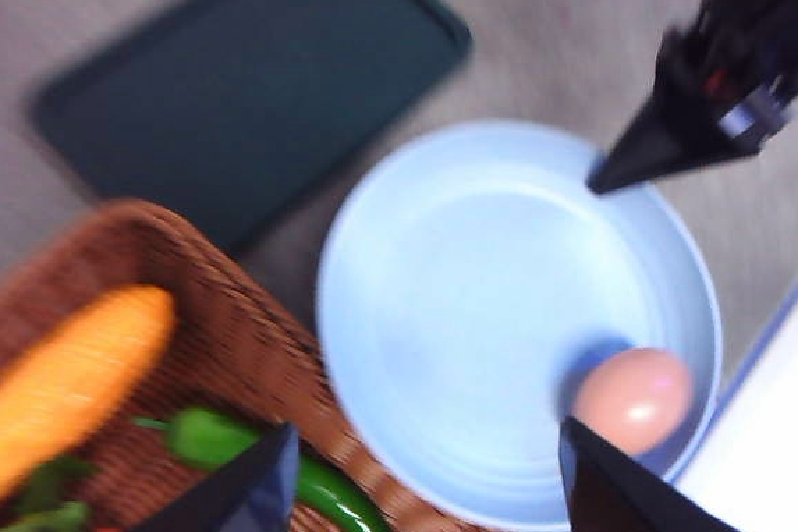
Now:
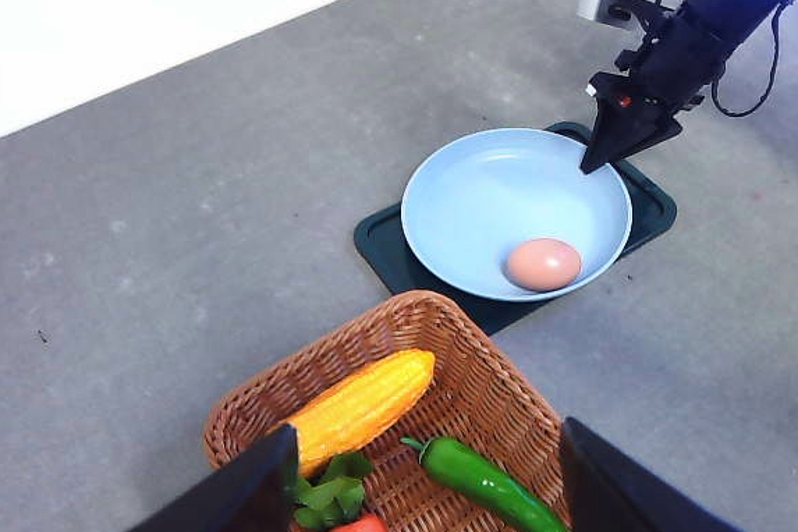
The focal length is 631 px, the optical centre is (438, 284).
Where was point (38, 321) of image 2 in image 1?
out of view
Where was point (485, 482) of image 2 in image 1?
hidden
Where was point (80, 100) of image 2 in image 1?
out of view
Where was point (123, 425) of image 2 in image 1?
out of view
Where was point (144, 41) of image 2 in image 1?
out of view
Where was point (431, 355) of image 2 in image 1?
[162, 294]
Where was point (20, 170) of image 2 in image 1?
out of view
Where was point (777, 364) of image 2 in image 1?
hidden
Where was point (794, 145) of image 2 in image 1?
out of view
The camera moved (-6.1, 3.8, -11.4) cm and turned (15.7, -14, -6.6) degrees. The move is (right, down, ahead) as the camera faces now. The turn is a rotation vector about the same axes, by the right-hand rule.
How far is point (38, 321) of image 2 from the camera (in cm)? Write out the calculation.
In image 1: out of view, so can't triangulate
Depth by eye ≈ 55.3 cm
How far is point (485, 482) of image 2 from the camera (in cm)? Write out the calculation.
In image 1: hidden, so can't triangulate
Depth by eye ≈ 41.1 cm
